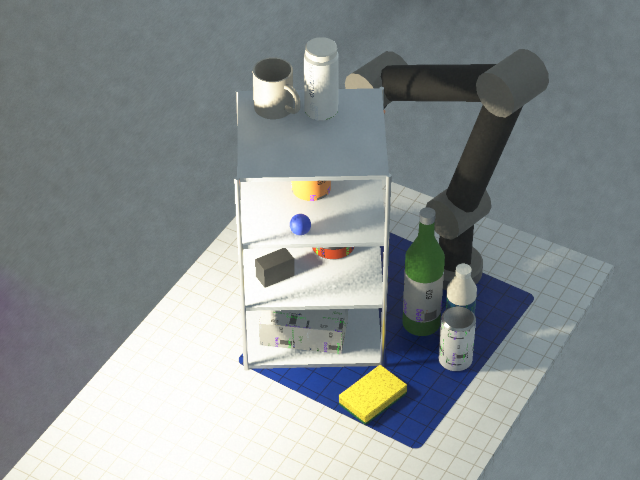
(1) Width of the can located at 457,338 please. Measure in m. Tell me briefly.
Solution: Around 0.07 m, I'd say.
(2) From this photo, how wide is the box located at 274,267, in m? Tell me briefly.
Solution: That'd be about 0.08 m.
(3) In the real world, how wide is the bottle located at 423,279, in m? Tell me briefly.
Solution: I'd say 0.07 m.
